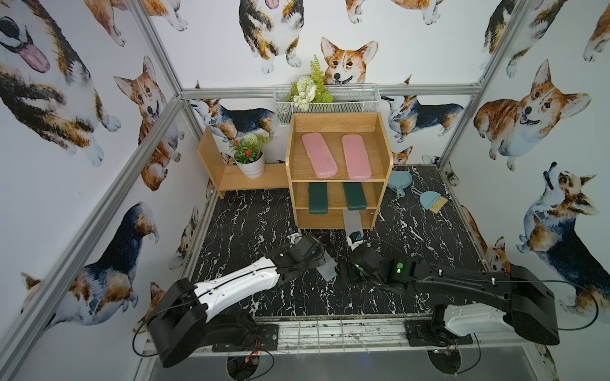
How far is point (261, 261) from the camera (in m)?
0.565
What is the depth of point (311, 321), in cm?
79.9
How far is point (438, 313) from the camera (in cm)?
67.7
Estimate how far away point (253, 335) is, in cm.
65.8
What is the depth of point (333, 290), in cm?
84.6
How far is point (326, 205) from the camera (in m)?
0.867
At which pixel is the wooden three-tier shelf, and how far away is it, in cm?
(377, 147), 86.2 cm
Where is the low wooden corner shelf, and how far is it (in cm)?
(226, 177), 111.7 cm
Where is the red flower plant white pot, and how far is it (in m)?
(249, 154), 0.995 m
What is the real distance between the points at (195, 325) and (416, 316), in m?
0.705
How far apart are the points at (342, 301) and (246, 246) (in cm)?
43.1
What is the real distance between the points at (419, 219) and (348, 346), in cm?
58.1
